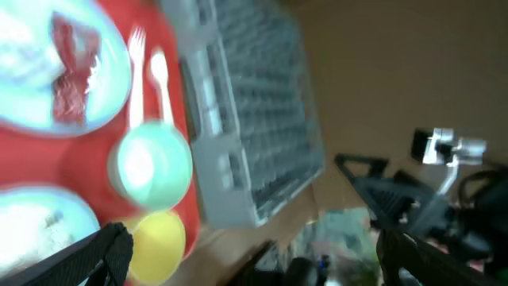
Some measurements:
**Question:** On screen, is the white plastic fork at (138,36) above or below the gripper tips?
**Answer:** Above.

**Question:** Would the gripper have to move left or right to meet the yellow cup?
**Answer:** Left.

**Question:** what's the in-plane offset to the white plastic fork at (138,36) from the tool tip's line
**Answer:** Left by 18.1 centimeters, then up by 4.6 centimeters.

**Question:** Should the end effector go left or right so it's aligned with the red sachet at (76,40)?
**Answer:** Left.

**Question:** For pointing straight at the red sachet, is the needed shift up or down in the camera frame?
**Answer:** Up.

